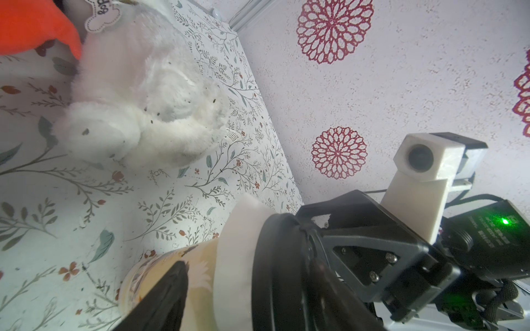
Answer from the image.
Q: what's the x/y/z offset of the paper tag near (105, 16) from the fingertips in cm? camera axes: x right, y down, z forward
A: (-13.0, -17.4, 6.9)
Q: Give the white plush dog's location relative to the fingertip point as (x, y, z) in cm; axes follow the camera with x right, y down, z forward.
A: (-7.8, -8.8, 4.4)
